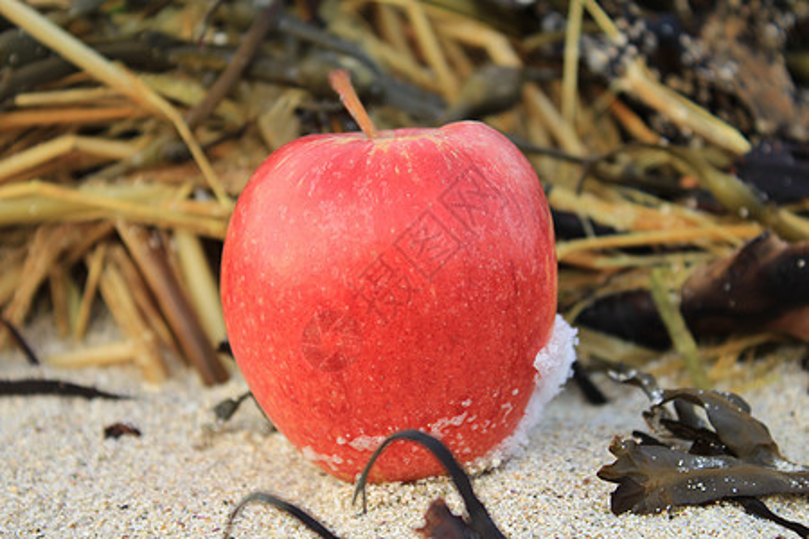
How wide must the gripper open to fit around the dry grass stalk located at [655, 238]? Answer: 0.4 centimetres.
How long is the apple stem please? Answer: 1.8 centimetres.
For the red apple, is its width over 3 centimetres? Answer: Yes.
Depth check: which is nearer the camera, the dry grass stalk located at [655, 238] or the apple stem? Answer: The apple stem.
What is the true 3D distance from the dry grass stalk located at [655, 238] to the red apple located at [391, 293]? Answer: 11.8 centimetres.
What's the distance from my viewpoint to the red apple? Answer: 25.6 centimetres.
